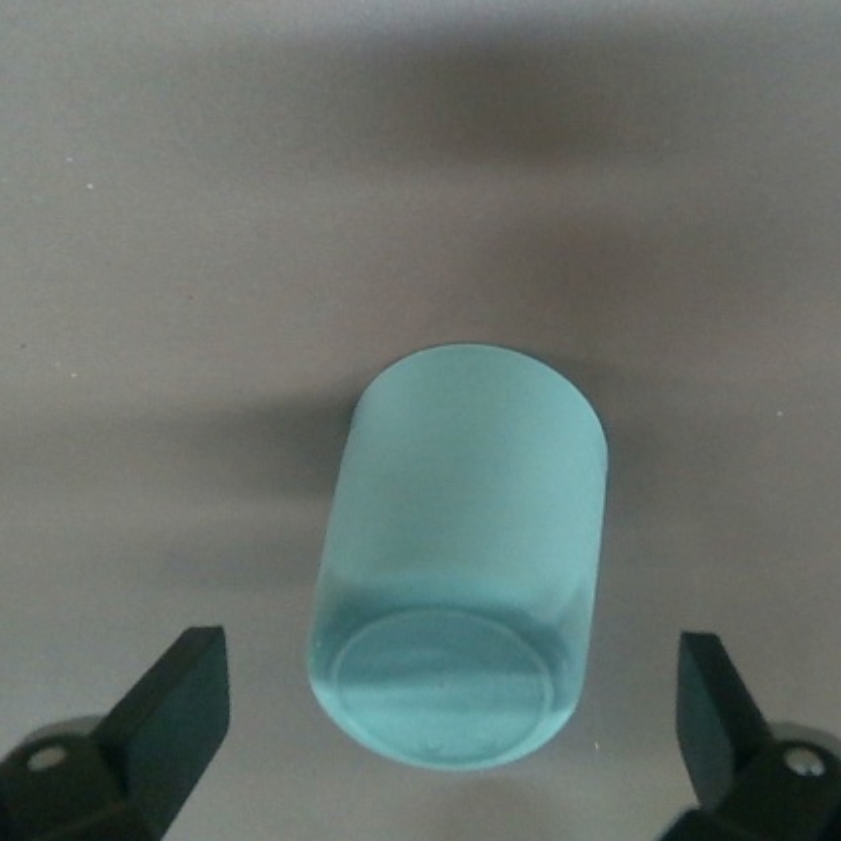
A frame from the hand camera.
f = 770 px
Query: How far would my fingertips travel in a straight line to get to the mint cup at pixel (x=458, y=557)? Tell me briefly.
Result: 1.1 in in a straight line.
